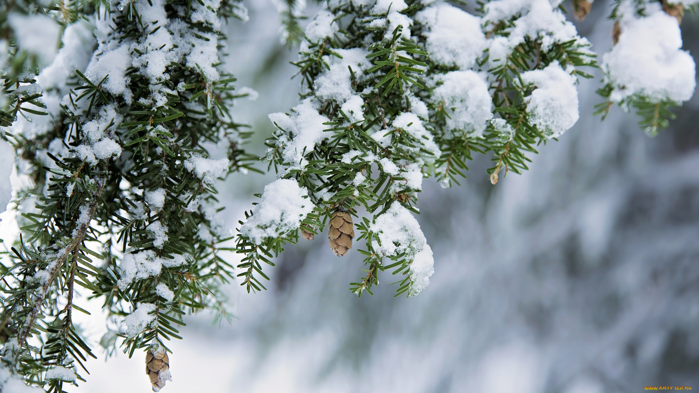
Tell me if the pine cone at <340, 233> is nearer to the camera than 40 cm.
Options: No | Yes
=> Yes
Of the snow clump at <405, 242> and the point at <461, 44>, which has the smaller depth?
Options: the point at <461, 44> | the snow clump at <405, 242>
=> the snow clump at <405, 242>
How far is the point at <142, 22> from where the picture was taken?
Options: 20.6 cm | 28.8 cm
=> 20.6 cm
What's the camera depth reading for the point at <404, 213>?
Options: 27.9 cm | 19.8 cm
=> 19.8 cm
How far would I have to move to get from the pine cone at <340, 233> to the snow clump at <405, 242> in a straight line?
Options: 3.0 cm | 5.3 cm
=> 3.0 cm
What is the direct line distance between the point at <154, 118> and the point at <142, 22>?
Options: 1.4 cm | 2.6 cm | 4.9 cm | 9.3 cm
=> 4.9 cm
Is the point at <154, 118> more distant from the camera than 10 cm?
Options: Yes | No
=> Yes
